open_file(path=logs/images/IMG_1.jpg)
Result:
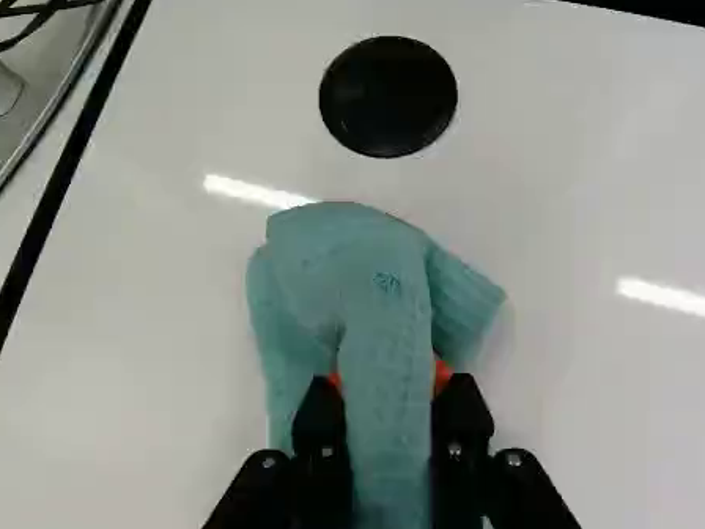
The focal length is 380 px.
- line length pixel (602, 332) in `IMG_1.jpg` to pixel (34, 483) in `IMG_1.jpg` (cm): 33
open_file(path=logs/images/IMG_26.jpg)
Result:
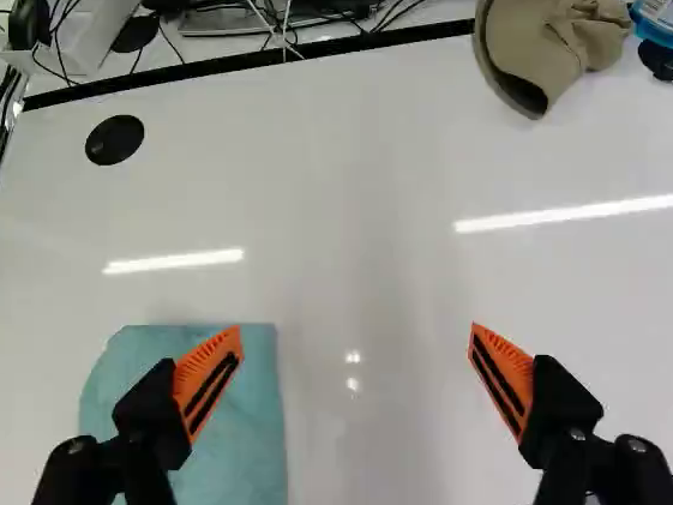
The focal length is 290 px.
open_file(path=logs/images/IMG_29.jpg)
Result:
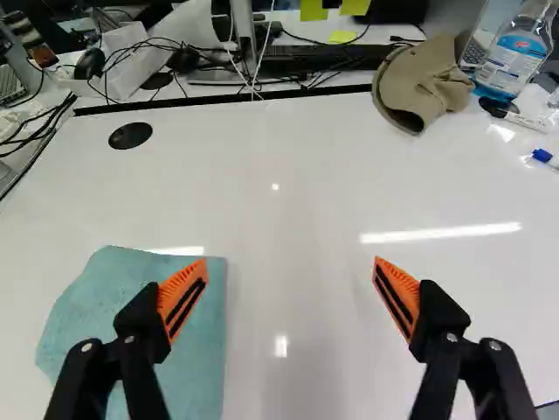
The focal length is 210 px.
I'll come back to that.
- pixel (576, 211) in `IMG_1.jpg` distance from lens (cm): 21
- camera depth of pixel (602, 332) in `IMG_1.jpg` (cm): 19
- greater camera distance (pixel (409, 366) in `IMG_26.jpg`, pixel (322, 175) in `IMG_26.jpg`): pixel (322, 175) in `IMG_26.jpg`
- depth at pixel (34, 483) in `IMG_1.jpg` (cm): 21
